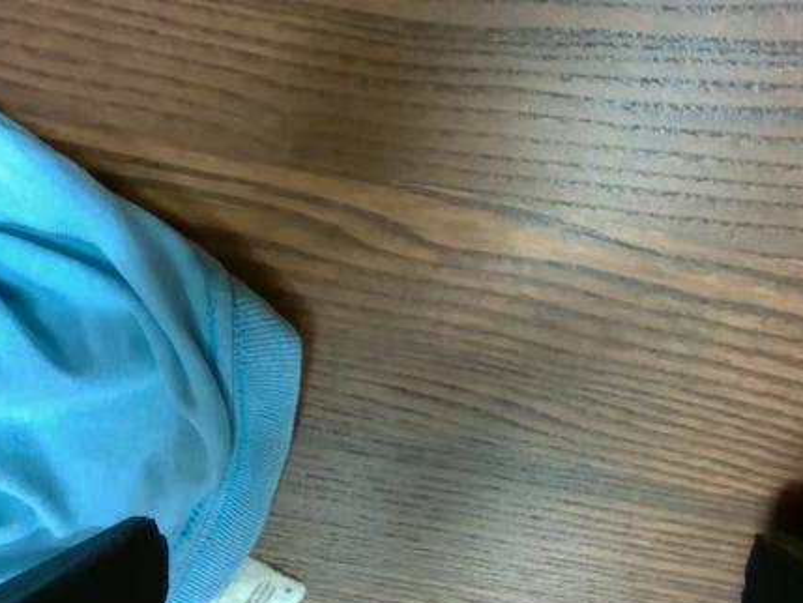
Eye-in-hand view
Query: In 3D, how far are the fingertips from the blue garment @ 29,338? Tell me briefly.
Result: About 13.2 cm.
